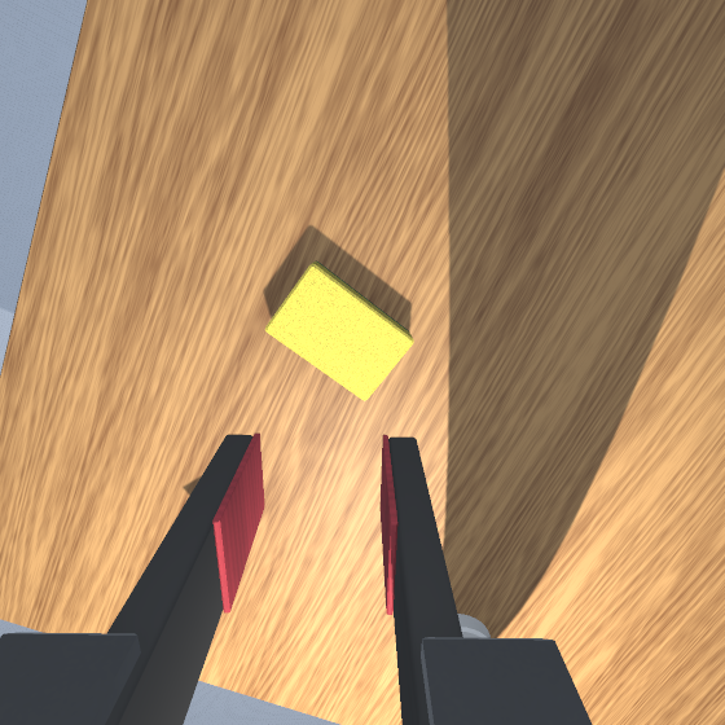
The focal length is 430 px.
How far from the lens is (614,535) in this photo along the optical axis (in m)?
0.460

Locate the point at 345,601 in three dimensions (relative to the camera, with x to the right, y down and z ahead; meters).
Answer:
(-0.019, 0.264, 0.480)

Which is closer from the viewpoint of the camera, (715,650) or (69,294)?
(69,294)

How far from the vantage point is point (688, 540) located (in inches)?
18.23

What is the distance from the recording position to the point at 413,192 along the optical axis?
1.170 ft

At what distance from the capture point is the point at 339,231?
365 mm

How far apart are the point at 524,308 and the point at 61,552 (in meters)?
0.526

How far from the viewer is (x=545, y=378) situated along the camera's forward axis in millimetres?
406

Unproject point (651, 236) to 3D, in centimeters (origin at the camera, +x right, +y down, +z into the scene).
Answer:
(24.6, -10.7, 37.0)

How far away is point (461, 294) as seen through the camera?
382 millimetres

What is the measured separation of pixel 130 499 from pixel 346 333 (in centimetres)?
28.5

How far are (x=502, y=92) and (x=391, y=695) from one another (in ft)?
2.108

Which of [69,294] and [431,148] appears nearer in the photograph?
[431,148]

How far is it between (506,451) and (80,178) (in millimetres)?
445

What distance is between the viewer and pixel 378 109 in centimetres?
33.9

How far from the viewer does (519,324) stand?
0.391m

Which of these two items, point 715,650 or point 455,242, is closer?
point 455,242
